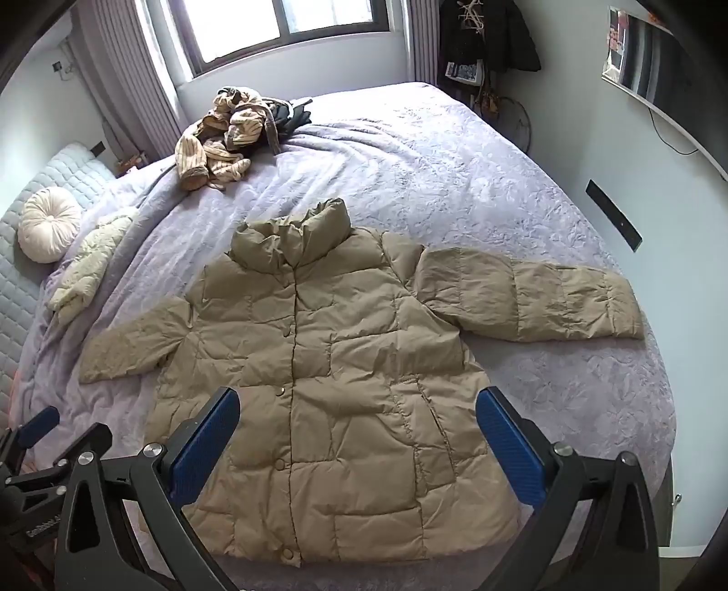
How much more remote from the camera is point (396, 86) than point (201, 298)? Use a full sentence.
The depth of point (396, 86) exceeds that of point (201, 298) by 53.6 centimeters.
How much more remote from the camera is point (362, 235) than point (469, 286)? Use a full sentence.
The depth of point (362, 235) exceeds that of point (469, 286) by 9.0 centimeters.
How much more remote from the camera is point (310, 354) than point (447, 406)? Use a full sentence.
The depth of point (310, 354) exceeds that of point (447, 406) by 8.3 centimeters.
